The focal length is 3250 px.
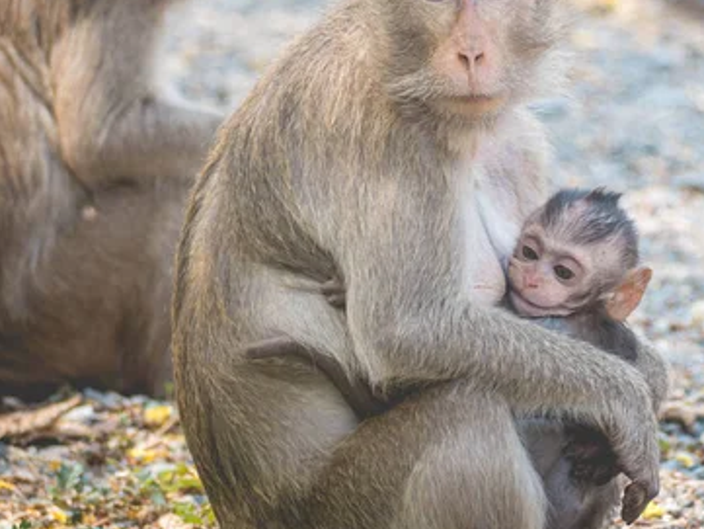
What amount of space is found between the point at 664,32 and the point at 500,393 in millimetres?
9992

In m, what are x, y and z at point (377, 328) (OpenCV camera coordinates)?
(0.06, 0.14, 7.18)

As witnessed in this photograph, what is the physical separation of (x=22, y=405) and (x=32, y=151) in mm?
877

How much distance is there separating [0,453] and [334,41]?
3.06 meters

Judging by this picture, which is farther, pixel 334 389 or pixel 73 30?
pixel 73 30

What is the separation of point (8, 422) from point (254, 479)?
10.8 feet

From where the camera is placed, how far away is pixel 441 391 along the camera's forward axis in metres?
7.15

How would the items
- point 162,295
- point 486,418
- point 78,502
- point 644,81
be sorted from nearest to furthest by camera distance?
point 486,418 → point 78,502 → point 162,295 → point 644,81

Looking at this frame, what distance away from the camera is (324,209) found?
7334mm

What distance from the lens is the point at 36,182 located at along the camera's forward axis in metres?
10.9

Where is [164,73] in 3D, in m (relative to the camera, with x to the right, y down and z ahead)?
(-0.67, -0.68, 11.60)

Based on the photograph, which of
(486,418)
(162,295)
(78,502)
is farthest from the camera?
(162,295)

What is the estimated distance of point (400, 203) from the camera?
7236 millimetres

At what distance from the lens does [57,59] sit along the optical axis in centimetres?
1112

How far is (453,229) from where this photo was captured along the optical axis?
7.32 m

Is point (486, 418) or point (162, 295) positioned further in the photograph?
point (162, 295)

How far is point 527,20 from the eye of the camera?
7.62 m

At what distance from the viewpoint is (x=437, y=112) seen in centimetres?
732

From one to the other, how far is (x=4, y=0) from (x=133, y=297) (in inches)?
44.5

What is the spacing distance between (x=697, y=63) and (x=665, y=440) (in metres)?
6.64

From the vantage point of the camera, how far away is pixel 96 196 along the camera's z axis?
11.2 m

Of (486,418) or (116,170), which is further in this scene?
(116,170)

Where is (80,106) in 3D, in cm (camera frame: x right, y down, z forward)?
(-91, -53, 1098)
